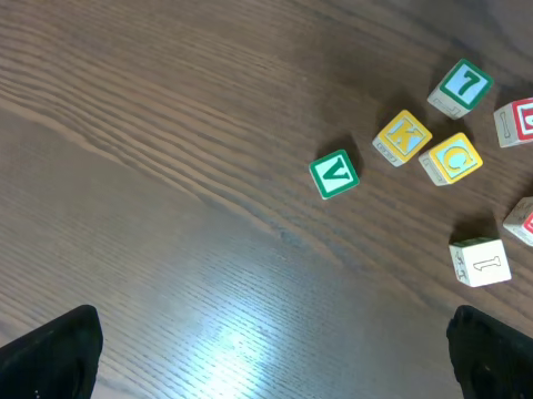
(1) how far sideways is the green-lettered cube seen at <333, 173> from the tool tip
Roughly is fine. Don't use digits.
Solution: five centimetres to the right
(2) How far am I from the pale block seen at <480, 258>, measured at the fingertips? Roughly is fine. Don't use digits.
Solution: twenty-three centimetres
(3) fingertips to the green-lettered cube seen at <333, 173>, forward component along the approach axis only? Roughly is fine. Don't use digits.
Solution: nineteen centimetres
